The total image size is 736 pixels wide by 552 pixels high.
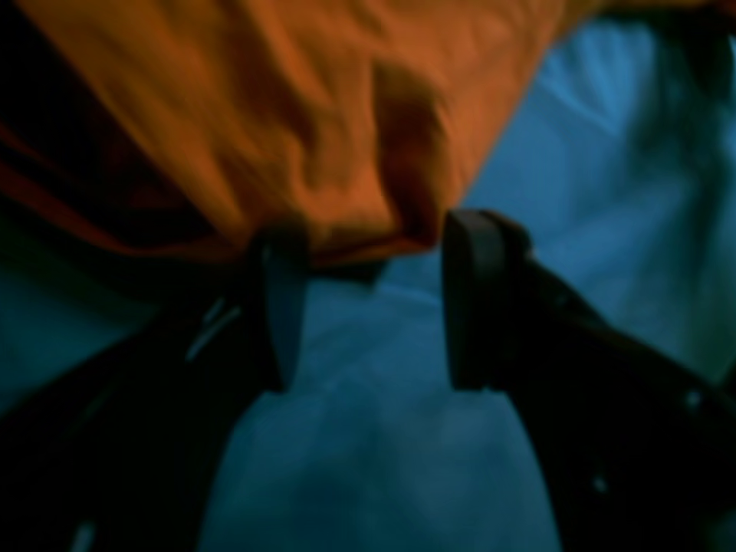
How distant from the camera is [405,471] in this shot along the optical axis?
0.535ft

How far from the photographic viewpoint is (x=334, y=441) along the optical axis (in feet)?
0.497

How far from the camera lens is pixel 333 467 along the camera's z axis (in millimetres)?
150

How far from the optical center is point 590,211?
9.14 inches

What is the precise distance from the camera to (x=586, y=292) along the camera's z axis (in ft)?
0.730

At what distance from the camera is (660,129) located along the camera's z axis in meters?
0.275

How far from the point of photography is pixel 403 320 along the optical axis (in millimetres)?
170

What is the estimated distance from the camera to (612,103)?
25.3 centimetres

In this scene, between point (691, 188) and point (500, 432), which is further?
point (691, 188)

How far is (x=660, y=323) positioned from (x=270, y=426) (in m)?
0.245

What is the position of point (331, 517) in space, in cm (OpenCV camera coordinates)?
(-1.3, 8.6, 14.8)

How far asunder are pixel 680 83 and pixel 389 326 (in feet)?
0.993

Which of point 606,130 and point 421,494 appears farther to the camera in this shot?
point 606,130

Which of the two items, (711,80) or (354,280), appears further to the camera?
(711,80)

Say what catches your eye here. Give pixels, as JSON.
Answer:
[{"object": "t-shirt", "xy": [259, 100]}]

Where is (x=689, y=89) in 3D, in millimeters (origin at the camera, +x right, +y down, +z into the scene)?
(243, -141, 301)

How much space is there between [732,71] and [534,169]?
0.284m

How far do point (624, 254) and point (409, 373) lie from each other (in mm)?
164
